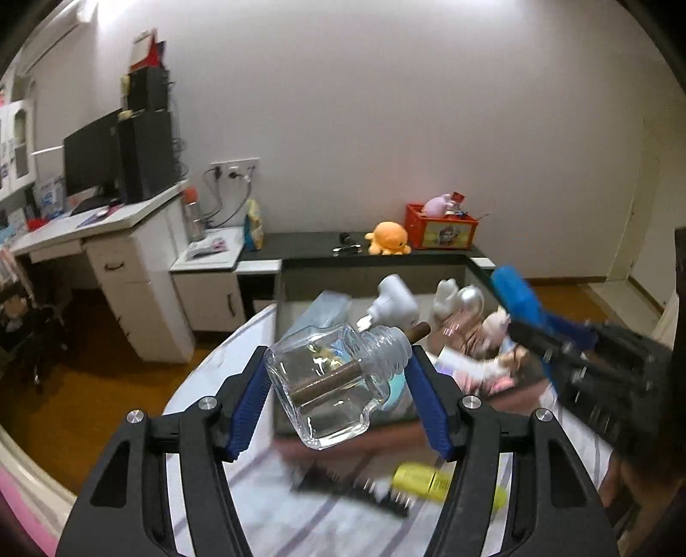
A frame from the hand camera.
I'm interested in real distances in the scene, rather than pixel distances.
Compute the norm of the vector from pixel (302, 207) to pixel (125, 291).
Around 911 mm.
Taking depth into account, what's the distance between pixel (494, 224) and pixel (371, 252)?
Around 918 mm.
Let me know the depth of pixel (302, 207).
Around 1269 mm.
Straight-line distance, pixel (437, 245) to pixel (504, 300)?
Around 1133 mm.
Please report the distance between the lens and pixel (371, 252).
Around 1108 mm.
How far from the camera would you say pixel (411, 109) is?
Around 1034 mm.
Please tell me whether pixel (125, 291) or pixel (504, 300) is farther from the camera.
Pixel (125, 291).
